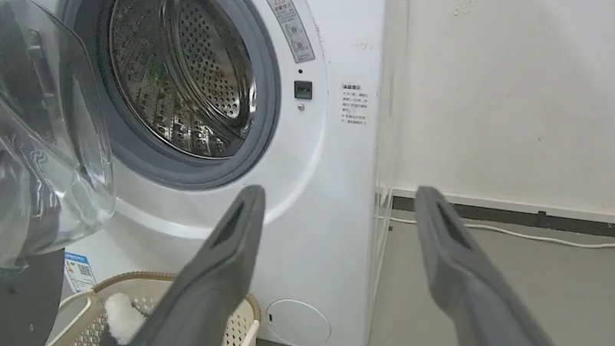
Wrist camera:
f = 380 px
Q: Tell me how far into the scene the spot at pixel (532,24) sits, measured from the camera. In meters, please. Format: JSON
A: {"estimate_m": 0.790}
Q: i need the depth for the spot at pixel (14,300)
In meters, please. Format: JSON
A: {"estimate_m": 0.347}
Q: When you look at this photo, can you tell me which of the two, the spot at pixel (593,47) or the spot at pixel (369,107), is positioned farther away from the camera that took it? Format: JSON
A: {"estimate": "spot at pixel (593,47)"}
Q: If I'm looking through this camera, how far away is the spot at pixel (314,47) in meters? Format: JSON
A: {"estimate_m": 0.438}
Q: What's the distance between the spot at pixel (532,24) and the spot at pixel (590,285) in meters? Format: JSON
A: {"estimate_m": 0.594}
